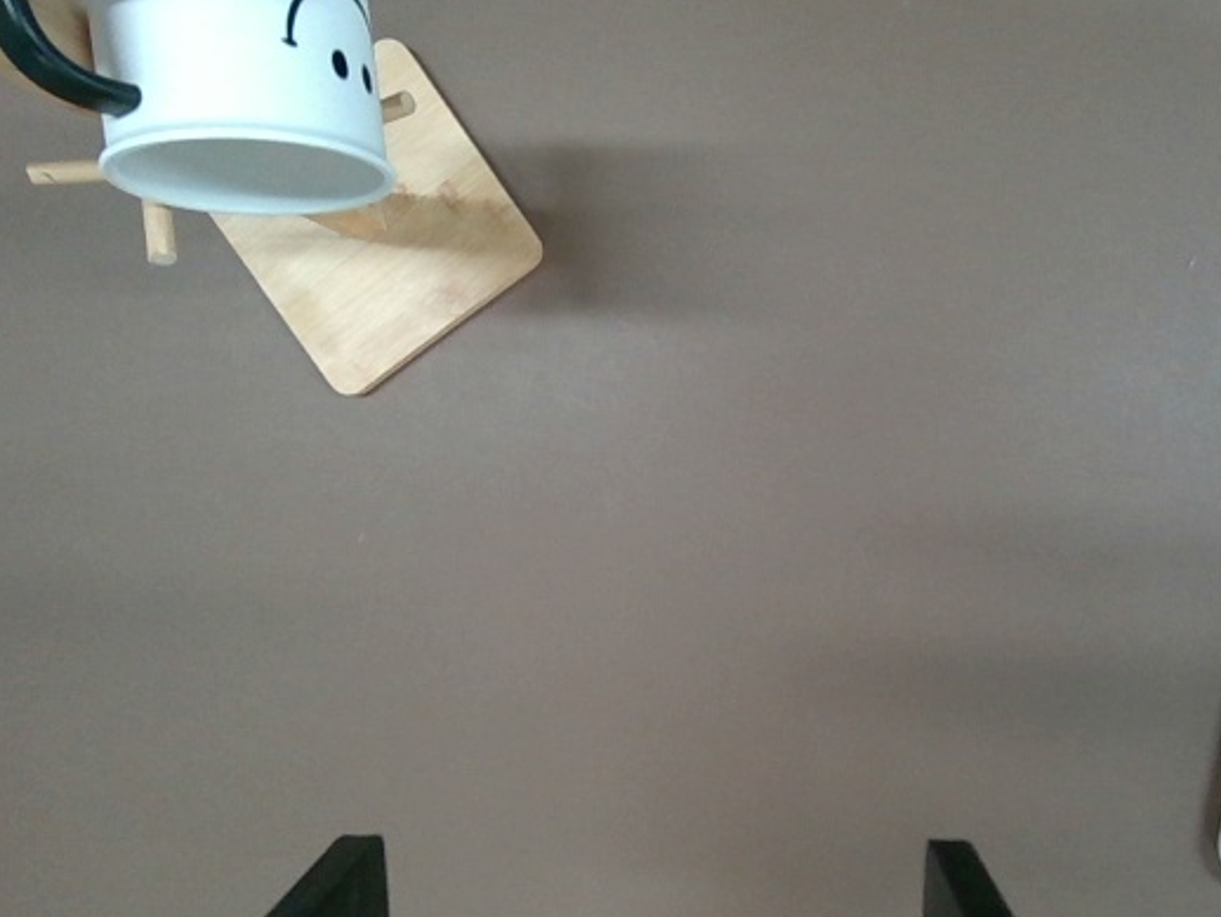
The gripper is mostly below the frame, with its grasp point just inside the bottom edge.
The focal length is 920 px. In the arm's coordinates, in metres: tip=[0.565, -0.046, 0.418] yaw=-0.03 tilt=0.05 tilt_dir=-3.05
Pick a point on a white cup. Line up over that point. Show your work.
White cup: pixel (236, 95)
Spot straight below the gripper: (731, 576)
Offset right in the picture ≈ -0.143 m
Offset up in the picture ≈ 0.193 m
Picture right, in the arm's axes = (cos(yaw), sin(yaw)) = (cos(-0.03), sin(-0.03)) = (1.000, -0.030)
Picture up, in the arm's axes = (-sin(yaw), cos(yaw)) = (0.030, 1.000)
Move = offset right · picture right + offset up · picture up = -0.143 · (1.000, -0.030) + 0.193 · (0.030, 1.000) = (-0.137, 0.197) m
Goal = tip + move = (0.565, -0.046) + (-0.137, 0.197) = (0.428, 0.151) m
Length of the move = √((-0.137)² + 0.197²) = 0.240 m
Lined up already (within 0.02 m)? 0.240 ≥ 0.02, so no
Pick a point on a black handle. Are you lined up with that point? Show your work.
Black handle: pixel (22, 38)
Spot straight below the gripper: (731, 576)
Offset right in the picture ≈ -0.187 m
Offset up in the picture ≈ 0.198 m
Picture right, in the arm's axes = (cos(yaw), sin(yaw)) = (cos(-0.03), sin(-0.03)) = (1.000, -0.030)
Picture up, in the arm's axes = (-sin(yaw), cos(yaw)) = (0.030, 1.000)
Move = offset right · picture right + offset up · picture up = -0.187 · (1.000, -0.030) + 0.198 · (0.030, 1.000) = (-0.181, 0.204) m
Goal = tip + move = (0.565, -0.046) + (-0.181, 0.204) = (0.384, 0.158) m
Length of the move = √((-0.181)² + 0.204²) = 0.273 m
Lined up (within 0.02 m)? 0.273 ≥ 0.02, so no
